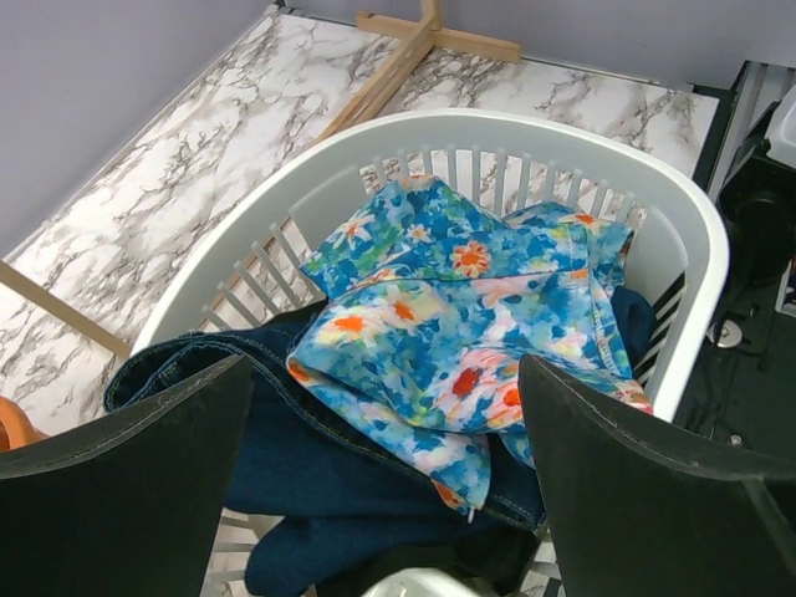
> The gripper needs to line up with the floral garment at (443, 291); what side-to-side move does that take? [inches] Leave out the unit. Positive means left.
-1.4
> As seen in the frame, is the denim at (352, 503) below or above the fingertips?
Below.
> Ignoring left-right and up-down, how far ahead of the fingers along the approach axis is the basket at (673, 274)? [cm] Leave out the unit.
15.6
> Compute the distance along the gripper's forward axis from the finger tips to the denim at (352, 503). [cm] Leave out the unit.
1.9
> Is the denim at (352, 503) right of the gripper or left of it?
left
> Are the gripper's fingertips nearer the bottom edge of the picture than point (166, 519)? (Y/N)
N.
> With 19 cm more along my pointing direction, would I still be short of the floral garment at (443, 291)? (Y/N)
N.
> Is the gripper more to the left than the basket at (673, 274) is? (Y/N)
Y.
